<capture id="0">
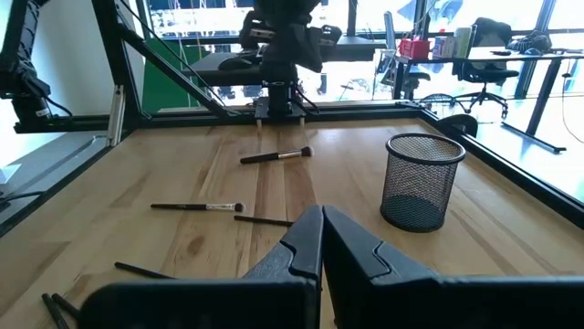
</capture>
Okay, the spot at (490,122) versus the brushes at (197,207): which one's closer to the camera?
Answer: The brushes at (197,207)
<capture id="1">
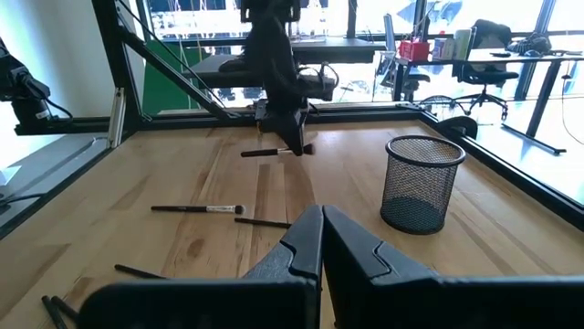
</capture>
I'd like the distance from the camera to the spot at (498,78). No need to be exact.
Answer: ~318 centimeters
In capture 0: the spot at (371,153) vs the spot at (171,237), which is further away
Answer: The spot at (371,153)
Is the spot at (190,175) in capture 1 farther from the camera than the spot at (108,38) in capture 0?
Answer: No
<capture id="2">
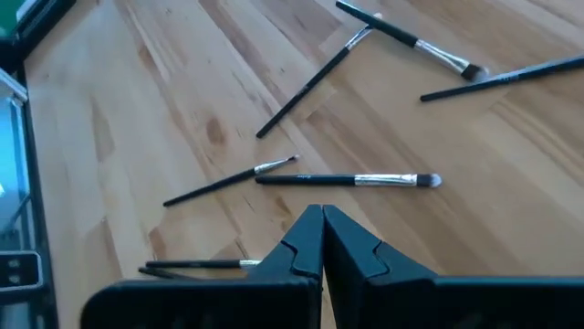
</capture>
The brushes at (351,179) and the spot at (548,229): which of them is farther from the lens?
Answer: The brushes at (351,179)
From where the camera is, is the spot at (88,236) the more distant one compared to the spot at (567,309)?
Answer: Yes
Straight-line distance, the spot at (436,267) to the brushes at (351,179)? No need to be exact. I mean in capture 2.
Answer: ~8 centimeters
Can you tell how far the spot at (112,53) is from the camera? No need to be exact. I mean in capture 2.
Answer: ~41 centimeters
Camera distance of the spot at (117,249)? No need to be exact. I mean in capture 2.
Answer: ~29 centimeters
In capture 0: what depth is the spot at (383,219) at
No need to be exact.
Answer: ~39 centimeters
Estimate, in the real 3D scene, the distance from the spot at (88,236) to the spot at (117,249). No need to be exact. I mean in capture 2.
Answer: ~5 centimeters
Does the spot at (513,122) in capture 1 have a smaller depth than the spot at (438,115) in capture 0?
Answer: No
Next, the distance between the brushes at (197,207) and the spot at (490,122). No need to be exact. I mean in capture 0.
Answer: ~379 centimeters
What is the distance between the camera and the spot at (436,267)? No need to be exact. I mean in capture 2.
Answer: ~18 centimeters
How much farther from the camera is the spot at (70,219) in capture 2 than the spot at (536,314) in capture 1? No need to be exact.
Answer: 30 centimeters
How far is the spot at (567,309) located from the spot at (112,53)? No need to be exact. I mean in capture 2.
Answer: ~50 centimeters
